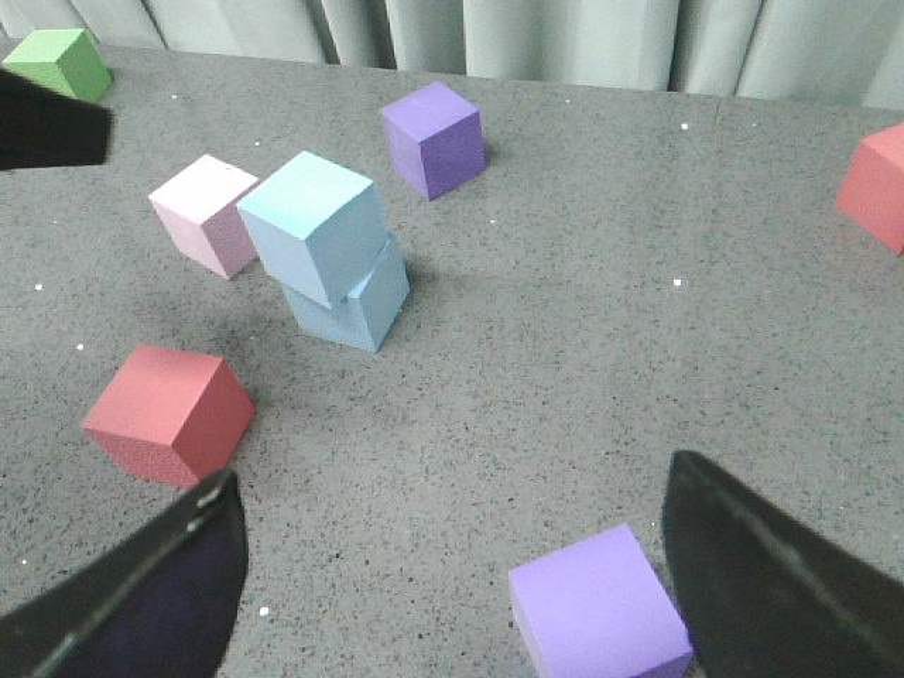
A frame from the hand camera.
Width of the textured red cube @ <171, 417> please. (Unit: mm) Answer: 83 mm
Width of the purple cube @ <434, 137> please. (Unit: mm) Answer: 84 mm
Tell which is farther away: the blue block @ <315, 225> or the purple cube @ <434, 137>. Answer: the purple cube
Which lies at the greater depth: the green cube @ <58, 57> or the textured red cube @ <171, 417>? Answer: the green cube
